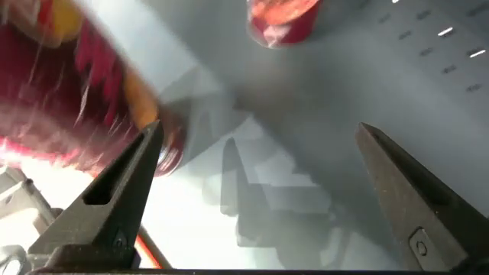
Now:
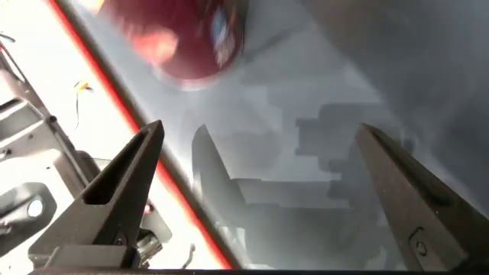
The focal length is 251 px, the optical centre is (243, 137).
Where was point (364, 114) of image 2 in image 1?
[283, 165]
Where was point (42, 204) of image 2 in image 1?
[17, 266]
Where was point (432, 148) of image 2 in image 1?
[335, 186]
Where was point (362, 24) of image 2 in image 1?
[277, 96]
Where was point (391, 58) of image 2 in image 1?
[300, 121]
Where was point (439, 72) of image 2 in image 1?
[335, 128]
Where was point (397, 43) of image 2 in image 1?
[304, 109]
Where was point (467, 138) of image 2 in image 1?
[359, 176]
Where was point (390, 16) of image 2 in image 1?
[297, 89]
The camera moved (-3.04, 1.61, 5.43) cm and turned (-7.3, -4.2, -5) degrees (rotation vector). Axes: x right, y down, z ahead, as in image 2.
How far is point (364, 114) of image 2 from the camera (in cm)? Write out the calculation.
Match in image 1: (283, 165)
Lens distortion: small
Corrected for the turn = (283, 165) rotated by (7.3, 4.2, 5) degrees = (301, 137)
Parallax in x = 301 - 364 = -63 px
Pixels from centre = 301 - 243 = 58 px
Depth = (focal length × move right - pixels from centre × move ahead) / parallax = (251 × (-3.04) - 58 × 5.43) / (-63) = (-763.04 - 314.94) / (-63) = -1077.98 / (-63) = 17.1 cm
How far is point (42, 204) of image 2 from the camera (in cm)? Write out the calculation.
Match in image 1: (17, 266)
Lens distortion: small
Corrected for the turn = (17, 266) rotated by (7.3, 4.2, 5) degrees = (50, 205)
Parallax in x = 50 - 42 = 8 px, too small to triangulate
Estimated depth ≈ 29.8 cm
